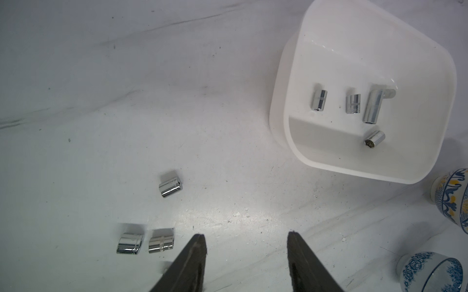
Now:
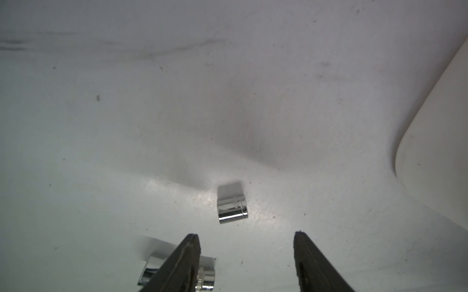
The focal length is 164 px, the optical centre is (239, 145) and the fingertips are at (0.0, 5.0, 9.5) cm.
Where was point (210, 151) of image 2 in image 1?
[147, 155]
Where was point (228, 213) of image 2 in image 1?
[167, 190]
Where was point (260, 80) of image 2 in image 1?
[168, 105]
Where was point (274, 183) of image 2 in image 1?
[197, 164]
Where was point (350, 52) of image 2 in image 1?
[217, 77]
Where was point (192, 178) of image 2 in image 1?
[140, 175]
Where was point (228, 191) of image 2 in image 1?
[167, 177]
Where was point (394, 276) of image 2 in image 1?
[313, 211]
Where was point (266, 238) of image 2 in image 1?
[205, 204]
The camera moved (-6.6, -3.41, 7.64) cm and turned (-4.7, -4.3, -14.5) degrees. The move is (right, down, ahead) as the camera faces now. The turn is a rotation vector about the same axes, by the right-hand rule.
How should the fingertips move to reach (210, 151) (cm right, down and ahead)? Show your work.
Match in image 1: (147, 155)
Lens distortion: small
Corrected for the turn = (147, 155) rotated by (4.7, 4.3, 14.5) degrees = (164, 121)
Disparity in x = 164 - 210 = -46 px
Pixels from centre = 164 - 239 = -75 px
Depth = (focal length × move right - pixels from centre × move ahead) / disparity = (164 × (-6.6) - (-75) × 7.64) / (-46) = (-1082.4 - (-573)) / (-46) = -509.4 / (-46) = 11.1 cm
Right of the camera = (x - centre x) × depth / focal length = (210 - 239) × 11.1 / 164 = -2.0 cm
Down from the camera = (y - centre y) × depth / focal length = (151 - 145) × 11.1 / 164 = 0.4 cm
Offset = (right, down, depth) - fingertips = (-2.0, 0.4, 11.1) - (0.0, 5.0, 9.5) = (-2.0, -4.6, 1.6) cm
Between the fingers? no
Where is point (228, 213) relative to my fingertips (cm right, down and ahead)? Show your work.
Match in image 1: (167, 190)
Lens distortion: small
Corrected for the turn = (167, 190) rotated by (4.7, 4.3, 14.5) degrees = (175, 158)
Disparity in y = 158 - 213 = -55 px
Pixels from centre = 158 - 145 = 13 px
Depth = (focal length × move down - pixels from centre × move ahead) / disparity = (164 × (-3.41) - 13 × 7.64) / (-55) = (-559.24 - 99.32) / (-55) = -658.56 / (-55) = 12.0 cm
Right of the camera ≈ -0.8 cm
Down from the camera ≈ 4.7 cm
Offset = (right, down, depth) - fingertips = (-0.8, 4.7, 12.0) - (0.0, 5.0, 9.5) = (-0.8, -0.3, 2.5) cm
Between the fingers? no
